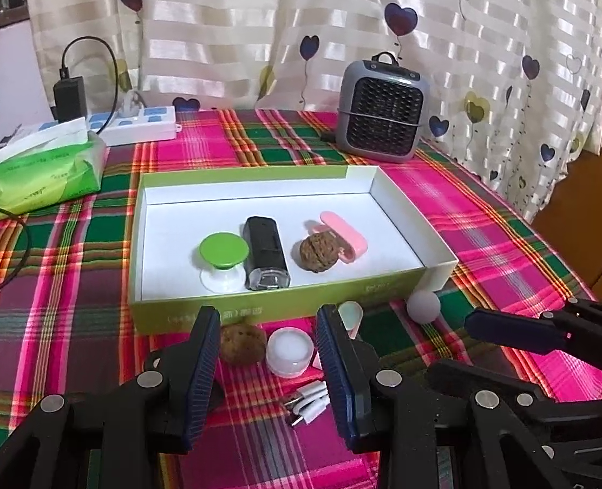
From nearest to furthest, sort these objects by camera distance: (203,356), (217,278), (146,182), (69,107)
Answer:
(203,356), (217,278), (146,182), (69,107)

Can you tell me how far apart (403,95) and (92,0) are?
0.453 metres

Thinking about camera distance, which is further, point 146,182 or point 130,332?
point 146,182

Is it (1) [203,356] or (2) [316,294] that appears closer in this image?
(1) [203,356]

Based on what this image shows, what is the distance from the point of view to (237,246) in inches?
8.92

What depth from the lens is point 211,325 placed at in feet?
0.350

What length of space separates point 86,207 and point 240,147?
0.212 m

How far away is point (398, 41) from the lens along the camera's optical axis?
0.530 metres

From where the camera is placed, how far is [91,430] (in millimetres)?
59

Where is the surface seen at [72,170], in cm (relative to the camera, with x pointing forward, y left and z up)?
(26.5, 22.2, 7.1)

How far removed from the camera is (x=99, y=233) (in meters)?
0.253

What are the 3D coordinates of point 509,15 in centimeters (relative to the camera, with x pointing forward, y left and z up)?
(48.2, -46.5, 47.5)

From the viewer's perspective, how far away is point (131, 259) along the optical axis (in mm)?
195

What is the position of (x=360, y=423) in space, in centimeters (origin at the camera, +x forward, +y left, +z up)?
(7.2, -1.5, -4.3)

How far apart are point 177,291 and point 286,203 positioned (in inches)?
5.78

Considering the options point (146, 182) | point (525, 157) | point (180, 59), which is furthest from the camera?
point (525, 157)

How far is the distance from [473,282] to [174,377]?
0.283 meters

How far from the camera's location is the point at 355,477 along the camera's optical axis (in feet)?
0.486

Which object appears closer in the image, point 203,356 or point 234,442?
point 203,356

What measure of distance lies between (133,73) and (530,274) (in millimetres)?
608

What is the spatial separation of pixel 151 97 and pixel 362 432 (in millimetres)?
538

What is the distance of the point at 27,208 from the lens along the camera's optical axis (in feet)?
0.803

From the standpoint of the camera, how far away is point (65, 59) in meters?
0.352
